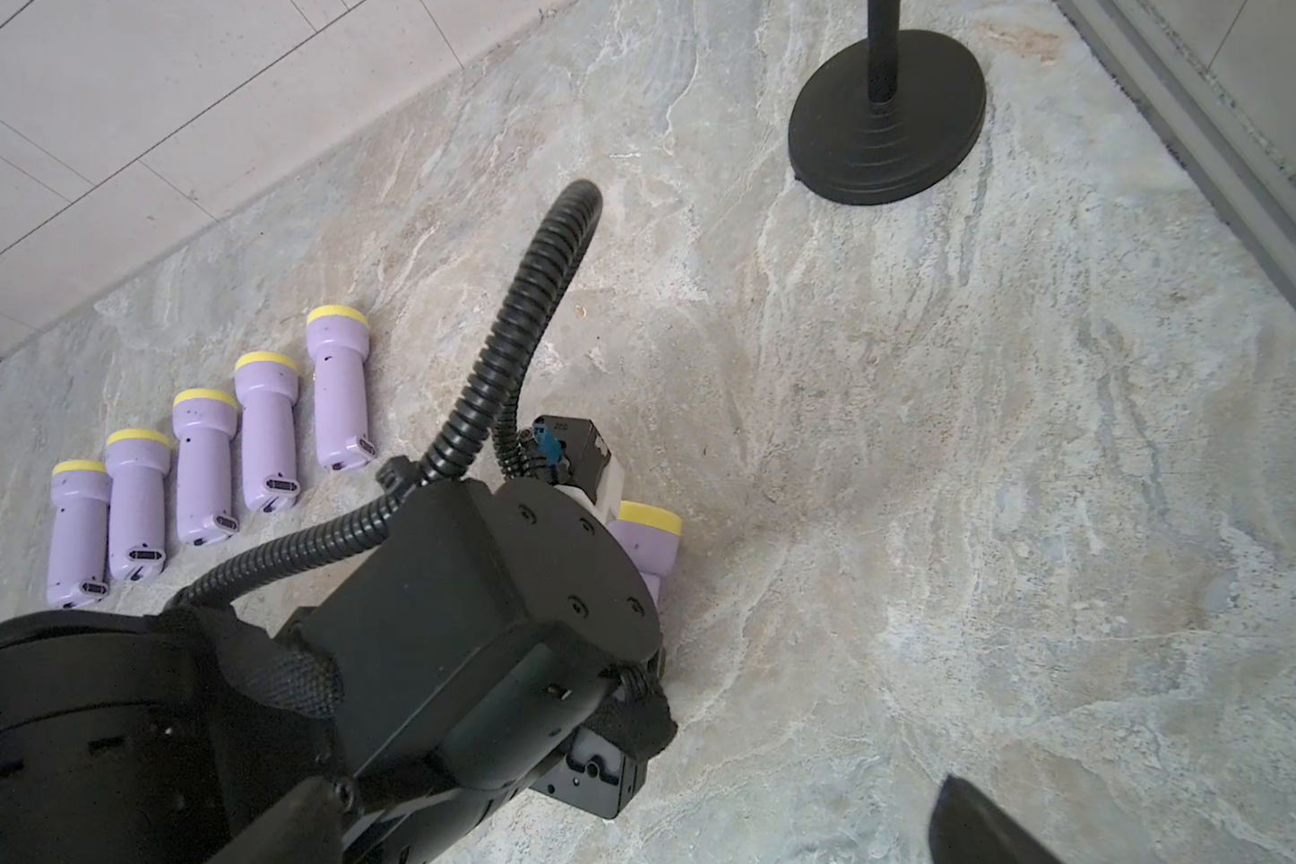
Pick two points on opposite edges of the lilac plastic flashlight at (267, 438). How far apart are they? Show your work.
True size ≈ 12.2 cm
Opposite edges: (266, 351), (268, 512)
Size in the image = √((268 − 266)² + (512 − 351)²) = 161 px
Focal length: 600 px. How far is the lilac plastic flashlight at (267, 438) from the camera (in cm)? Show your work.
Distance = focal length × true size / size in the image = 600 × 12.2 / 161 = 45.5 cm
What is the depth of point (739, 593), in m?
0.336
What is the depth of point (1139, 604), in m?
0.272
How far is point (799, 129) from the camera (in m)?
0.394
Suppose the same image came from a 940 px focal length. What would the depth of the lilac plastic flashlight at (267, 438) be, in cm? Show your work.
Distance = focal length × true size / size in the image = 940 × 12.2 / 161 = 71.2 cm
